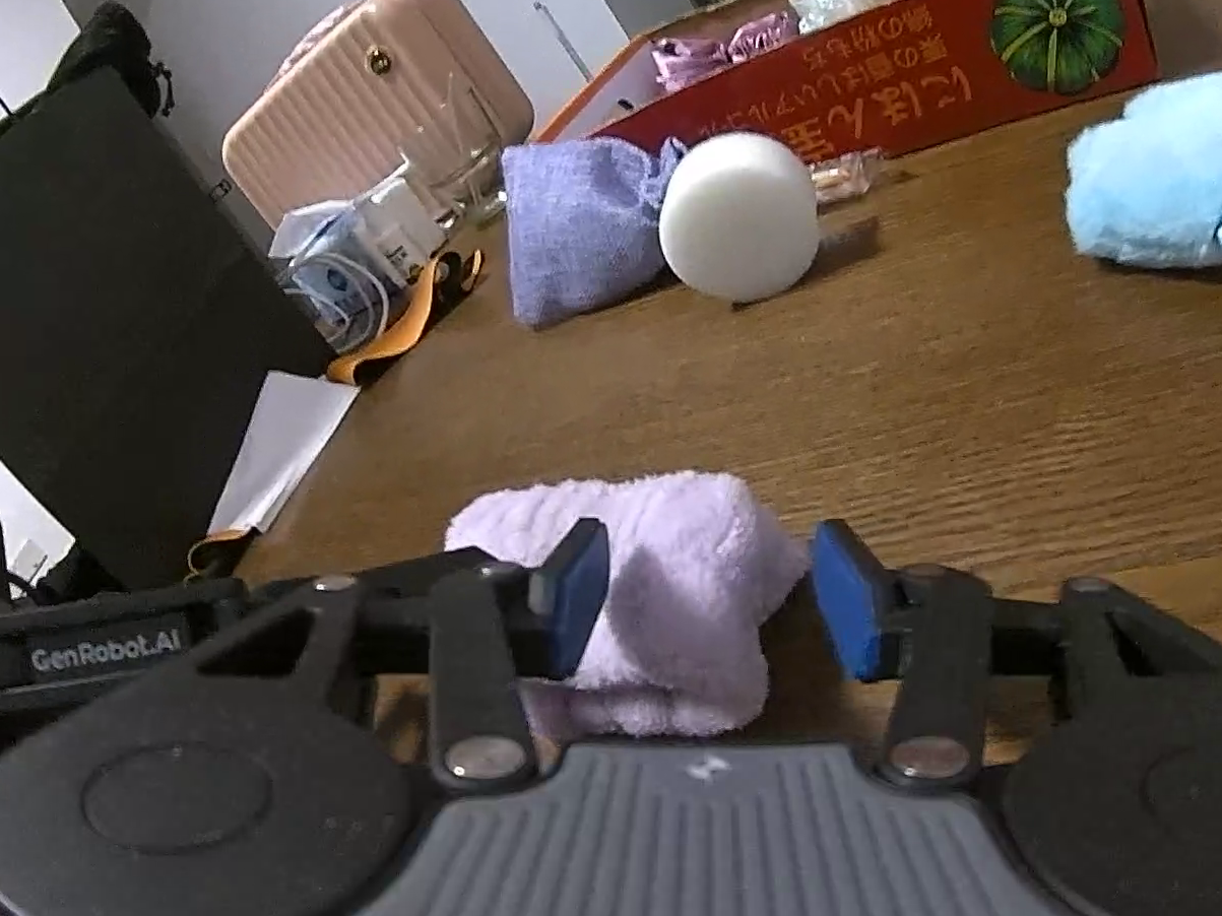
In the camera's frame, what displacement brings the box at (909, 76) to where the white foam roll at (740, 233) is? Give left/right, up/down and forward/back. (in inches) 3 inches left, 3 inches down and 1 inch back
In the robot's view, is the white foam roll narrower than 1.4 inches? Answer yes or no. no
